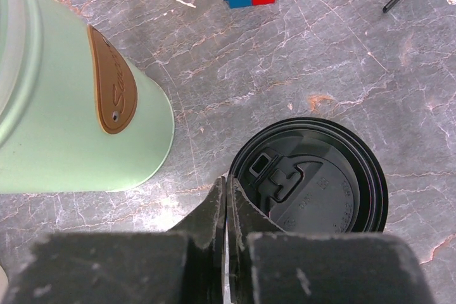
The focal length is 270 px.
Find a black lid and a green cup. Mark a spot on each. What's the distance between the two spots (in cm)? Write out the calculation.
Black lid: pixel (306, 170), depth ≈ 17.0 cm
Green cup: pixel (45, 104), depth ≈ 10.2 cm
Gap across the image ≈ 12.1 cm
Depth gap = 17.0 − 10.2 = 6.8 cm
Straight-line distance = √(gap across the image² + depth gap²) = √(12.1² + 6.8²) = 13.9 cm
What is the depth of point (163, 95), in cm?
22.7
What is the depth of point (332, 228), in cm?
16.6
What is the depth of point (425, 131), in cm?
19.7
